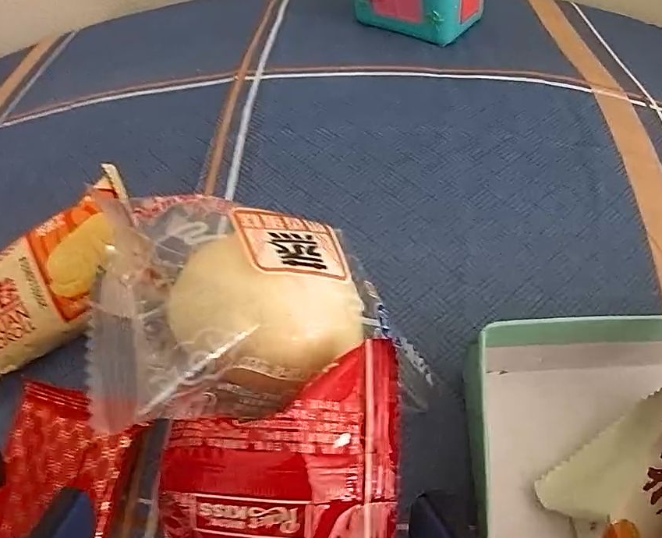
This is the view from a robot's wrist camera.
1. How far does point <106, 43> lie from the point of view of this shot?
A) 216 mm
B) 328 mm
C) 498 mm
B) 328 mm
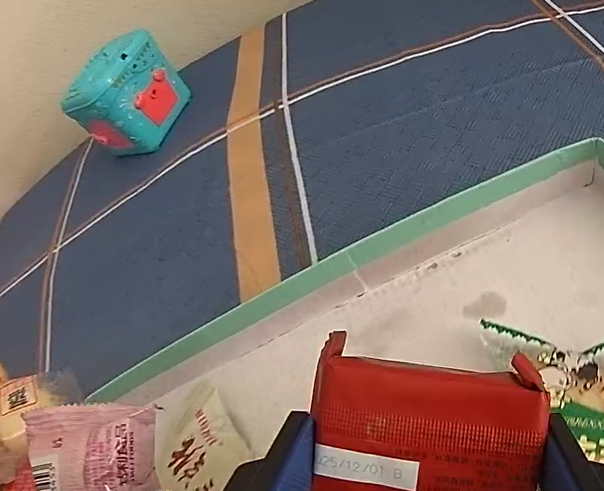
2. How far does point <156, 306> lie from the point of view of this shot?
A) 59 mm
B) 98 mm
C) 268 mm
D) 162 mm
C) 268 mm
